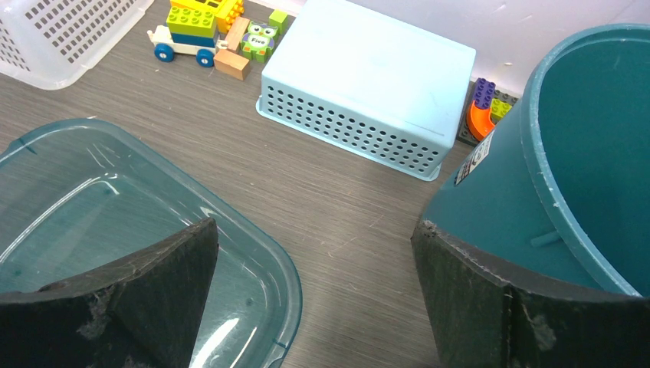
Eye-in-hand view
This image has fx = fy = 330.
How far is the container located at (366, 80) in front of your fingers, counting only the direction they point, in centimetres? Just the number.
31.6
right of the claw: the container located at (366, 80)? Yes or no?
yes
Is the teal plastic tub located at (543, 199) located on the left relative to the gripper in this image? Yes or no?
no
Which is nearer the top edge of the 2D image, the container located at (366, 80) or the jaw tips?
the container located at (366, 80)
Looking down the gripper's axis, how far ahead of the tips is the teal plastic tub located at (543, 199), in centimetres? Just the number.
3.3
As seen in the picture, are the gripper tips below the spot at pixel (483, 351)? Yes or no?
no
